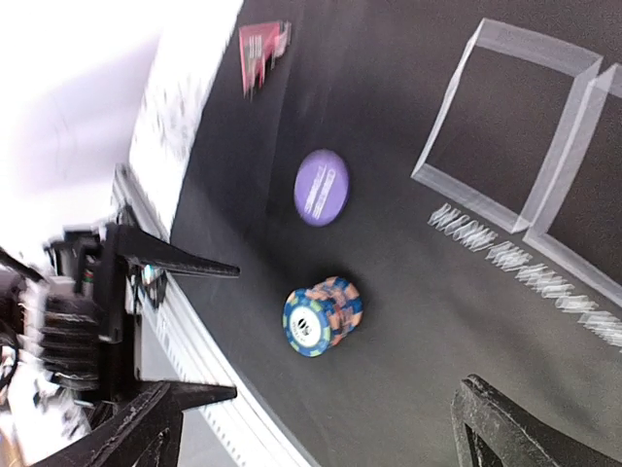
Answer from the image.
Starting from the current fingertip position, how should the arm move in the gripper frame to reach the red-edged triangle at (260,50)?
Answer:
left by 0.048 m; up by 0.123 m; forward by 0.252 m
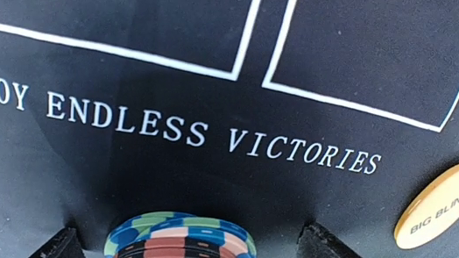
Starting from the current fingertip position, how should the arm move in the gripper frame to reach the orange disc at (434,208)?
Answer:
right by 0.101 m; up by 0.007 m; back by 0.005 m
